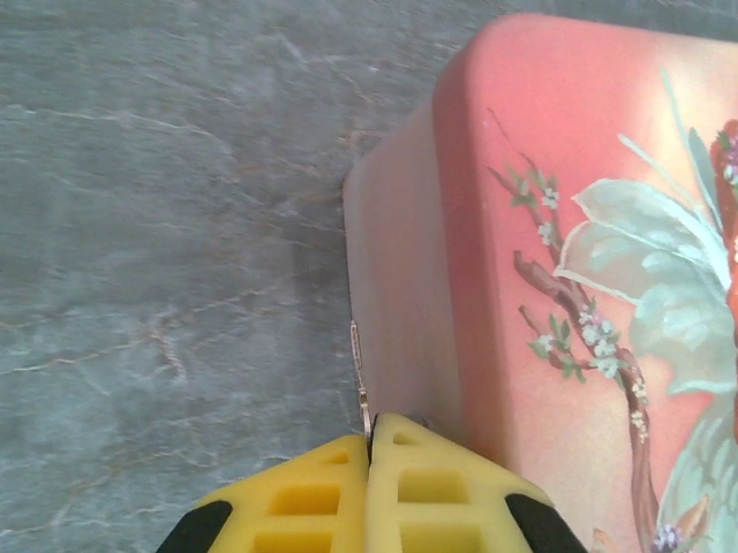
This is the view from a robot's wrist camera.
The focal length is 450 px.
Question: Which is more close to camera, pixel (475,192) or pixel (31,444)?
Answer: Pixel (475,192)

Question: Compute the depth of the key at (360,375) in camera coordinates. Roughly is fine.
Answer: 150 mm

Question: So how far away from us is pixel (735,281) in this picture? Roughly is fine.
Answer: 93 mm

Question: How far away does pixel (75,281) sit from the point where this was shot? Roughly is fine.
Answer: 128 mm

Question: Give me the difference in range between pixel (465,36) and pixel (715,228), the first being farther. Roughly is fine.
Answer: 85 mm

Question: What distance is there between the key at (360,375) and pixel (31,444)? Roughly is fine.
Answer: 94 mm

